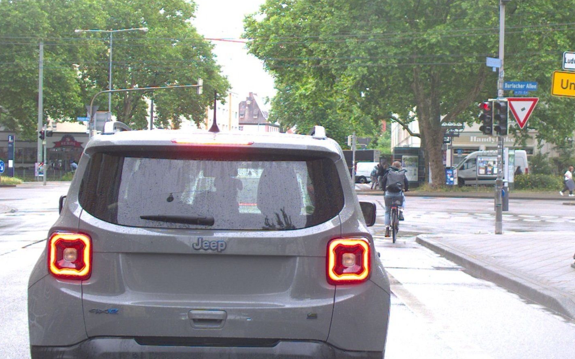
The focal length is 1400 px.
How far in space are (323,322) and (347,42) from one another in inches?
2688

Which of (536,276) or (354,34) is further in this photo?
(354,34)

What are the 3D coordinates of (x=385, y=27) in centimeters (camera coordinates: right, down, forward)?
(524, -810, 7454)

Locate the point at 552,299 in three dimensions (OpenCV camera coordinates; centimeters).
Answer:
(305, 137, 1604)

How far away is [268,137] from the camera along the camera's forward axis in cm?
736

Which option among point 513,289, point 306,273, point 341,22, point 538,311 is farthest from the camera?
point 341,22

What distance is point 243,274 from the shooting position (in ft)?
21.1

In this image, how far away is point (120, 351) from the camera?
639cm

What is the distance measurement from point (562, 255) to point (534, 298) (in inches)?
233

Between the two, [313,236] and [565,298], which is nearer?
[313,236]

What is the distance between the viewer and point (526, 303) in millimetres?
16126

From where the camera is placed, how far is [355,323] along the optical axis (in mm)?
6532

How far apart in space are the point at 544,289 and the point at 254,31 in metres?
63.7

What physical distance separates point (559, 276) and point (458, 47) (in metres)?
55.6

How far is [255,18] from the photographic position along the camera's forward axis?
260ft

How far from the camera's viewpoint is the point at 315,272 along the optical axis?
6.48 m

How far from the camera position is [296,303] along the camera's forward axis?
624cm

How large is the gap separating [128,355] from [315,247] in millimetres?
990

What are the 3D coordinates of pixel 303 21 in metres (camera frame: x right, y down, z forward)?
(0.87, -8.63, 76.54)

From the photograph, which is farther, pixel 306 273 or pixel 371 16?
pixel 371 16

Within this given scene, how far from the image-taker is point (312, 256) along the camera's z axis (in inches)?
253

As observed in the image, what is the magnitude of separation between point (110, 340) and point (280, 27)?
71.5 m

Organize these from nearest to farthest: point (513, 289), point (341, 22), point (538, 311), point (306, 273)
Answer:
point (306, 273), point (538, 311), point (513, 289), point (341, 22)
